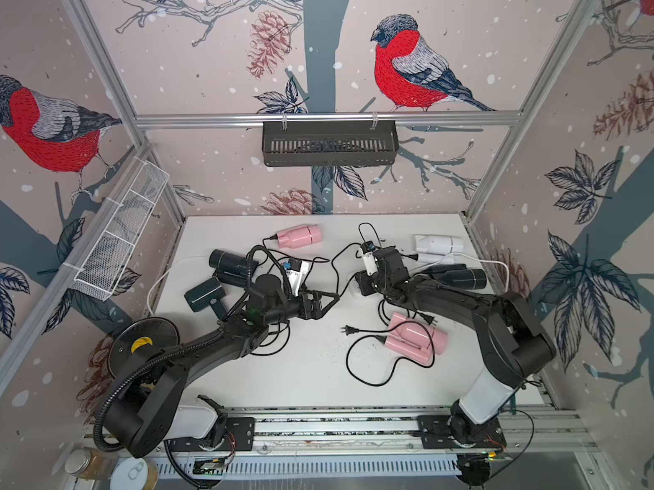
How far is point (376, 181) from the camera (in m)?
1.162
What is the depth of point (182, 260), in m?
1.083
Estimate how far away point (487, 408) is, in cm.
58.7
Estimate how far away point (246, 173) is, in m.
1.130
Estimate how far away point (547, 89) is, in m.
0.861
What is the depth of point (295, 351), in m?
0.885
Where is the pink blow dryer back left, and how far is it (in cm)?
(296, 237), 108.8 cm
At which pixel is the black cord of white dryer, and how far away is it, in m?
(381, 239), 1.158 m
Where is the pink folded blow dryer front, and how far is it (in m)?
(415, 341), 0.862 m
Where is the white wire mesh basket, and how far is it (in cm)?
(146, 184), 105.1 cm
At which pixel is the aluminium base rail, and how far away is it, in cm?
(317, 429), 76.1 cm
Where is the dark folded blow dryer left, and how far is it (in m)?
(236, 270), 1.012 m
